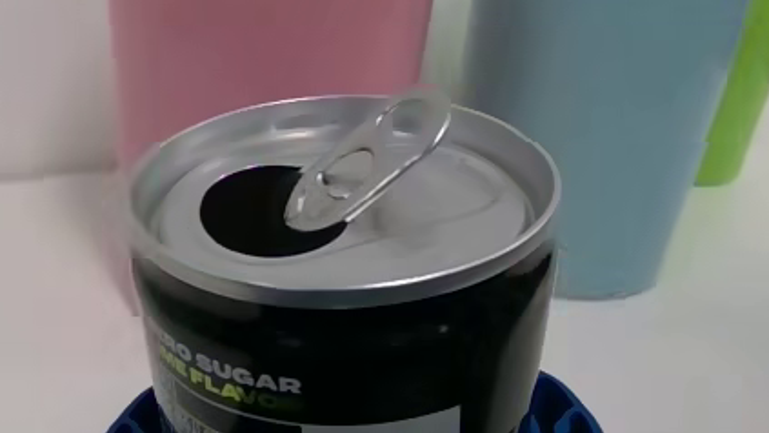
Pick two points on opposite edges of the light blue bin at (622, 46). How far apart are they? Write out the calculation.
Actual span ≈ 14.7 cm
Edge pixels: (464, 75), (713, 115)
Span in pixels = sqrt((713 - 464)^2 + (115 - 75)^2) = 252 px
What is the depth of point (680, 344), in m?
0.41
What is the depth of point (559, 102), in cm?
39.5
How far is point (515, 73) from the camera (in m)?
0.41
